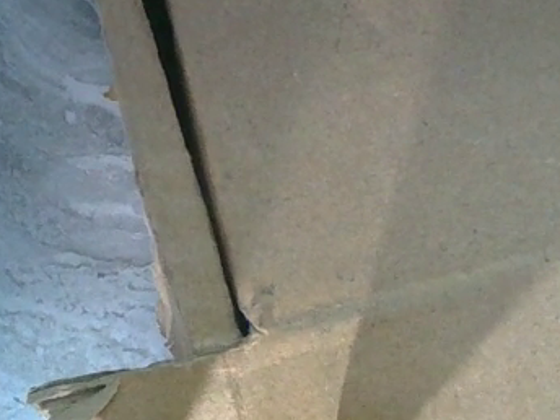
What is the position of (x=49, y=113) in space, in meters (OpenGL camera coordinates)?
(-0.049, 0.021, -0.133)

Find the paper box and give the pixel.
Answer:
(432, 74)

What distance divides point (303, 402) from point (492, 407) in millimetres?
33

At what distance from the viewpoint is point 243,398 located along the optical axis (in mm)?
91

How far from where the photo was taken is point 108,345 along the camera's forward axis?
0.447ft

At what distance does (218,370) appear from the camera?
0.293ft

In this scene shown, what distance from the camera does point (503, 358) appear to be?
0.103 m

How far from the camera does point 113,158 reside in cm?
13.7

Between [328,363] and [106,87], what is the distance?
0.260ft

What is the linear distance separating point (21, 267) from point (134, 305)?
0.083ft

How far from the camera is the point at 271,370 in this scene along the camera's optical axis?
9.1 centimetres

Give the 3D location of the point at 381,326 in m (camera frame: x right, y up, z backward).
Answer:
(0.015, -0.017, -0.094)

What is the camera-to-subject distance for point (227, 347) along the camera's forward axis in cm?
8.9

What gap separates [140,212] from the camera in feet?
0.453

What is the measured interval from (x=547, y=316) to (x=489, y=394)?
0.015 m
